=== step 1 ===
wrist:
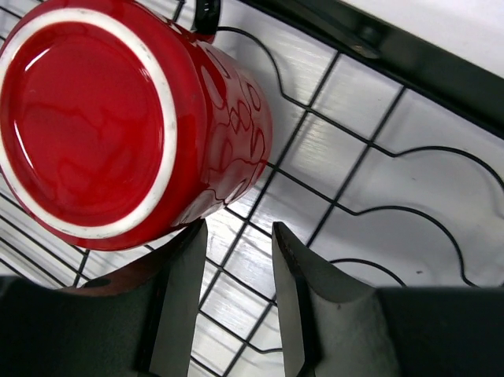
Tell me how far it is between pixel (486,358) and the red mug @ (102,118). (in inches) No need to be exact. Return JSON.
{"estimate_in": 4}
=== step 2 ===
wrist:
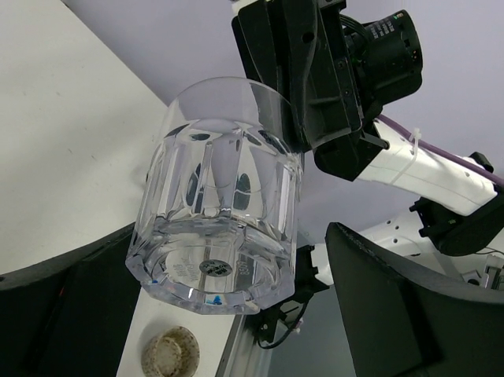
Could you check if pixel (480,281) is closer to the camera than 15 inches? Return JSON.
{"estimate": false}
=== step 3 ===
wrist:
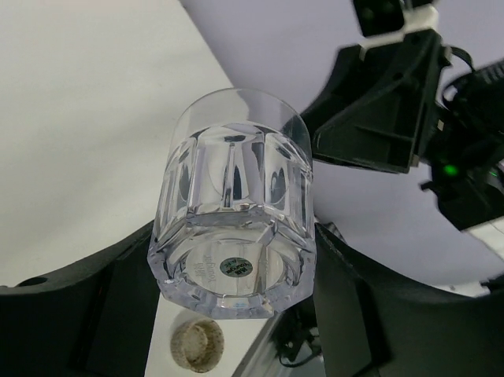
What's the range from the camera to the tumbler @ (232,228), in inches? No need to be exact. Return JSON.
{"estimate_in": 4}
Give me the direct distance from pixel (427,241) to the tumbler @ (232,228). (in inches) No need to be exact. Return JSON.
{"estimate_in": 31}
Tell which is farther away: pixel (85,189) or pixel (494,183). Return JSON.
{"estimate": "pixel (85,189)"}
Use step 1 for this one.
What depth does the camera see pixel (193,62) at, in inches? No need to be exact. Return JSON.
{"estimate_in": 4}
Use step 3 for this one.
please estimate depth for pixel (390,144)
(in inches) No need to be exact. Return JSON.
{"estimate_in": 9}
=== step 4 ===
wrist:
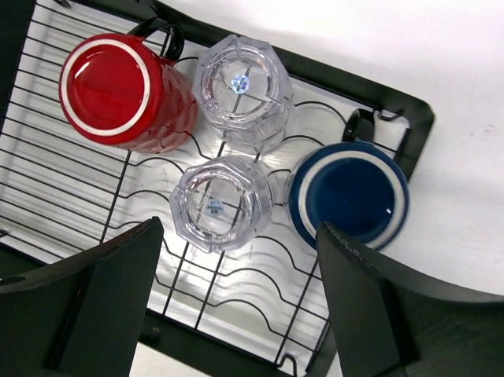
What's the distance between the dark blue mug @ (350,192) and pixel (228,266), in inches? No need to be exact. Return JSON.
{"estimate_in": 6}
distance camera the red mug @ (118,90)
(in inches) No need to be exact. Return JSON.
{"estimate_in": 9}
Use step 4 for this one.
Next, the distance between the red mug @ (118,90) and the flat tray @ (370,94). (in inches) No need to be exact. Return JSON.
{"estimate_in": 8}
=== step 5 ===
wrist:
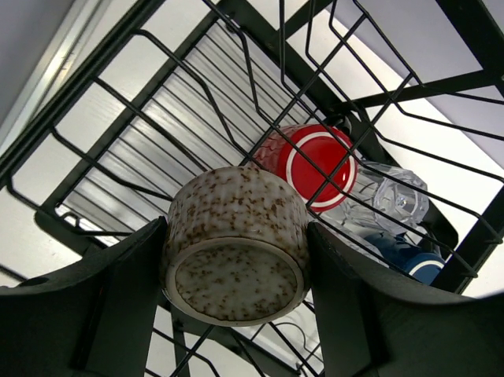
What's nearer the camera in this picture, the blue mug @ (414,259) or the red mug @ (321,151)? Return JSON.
{"estimate": "red mug"}
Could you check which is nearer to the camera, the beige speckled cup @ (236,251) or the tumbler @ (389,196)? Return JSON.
{"estimate": "beige speckled cup"}
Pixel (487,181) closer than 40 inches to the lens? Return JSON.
{"estimate": true}
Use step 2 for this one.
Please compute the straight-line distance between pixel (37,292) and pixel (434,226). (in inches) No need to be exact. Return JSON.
{"estimate_in": 20}
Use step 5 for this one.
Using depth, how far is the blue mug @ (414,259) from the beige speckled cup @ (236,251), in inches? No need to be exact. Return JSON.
{"estimate_in": 11}
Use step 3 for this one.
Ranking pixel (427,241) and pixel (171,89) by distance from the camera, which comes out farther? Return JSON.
{"estimate": "pixel (427,241)"}
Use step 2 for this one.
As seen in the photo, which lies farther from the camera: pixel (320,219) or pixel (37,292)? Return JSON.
{"estimate": "pixel (320,219)"}
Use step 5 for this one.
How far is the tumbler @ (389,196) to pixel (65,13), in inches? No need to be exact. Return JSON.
{"estimate_in": 15}
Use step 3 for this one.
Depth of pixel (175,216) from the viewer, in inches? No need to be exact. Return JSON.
{"estimate_in": 4}
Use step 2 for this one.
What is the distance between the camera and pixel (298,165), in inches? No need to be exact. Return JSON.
{"estimate_in": 6}
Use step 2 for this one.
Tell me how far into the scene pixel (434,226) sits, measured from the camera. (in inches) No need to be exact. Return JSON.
{"estimate_in": 18}
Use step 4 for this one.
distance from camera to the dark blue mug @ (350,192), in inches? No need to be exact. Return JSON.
{"estimate_in": 8}
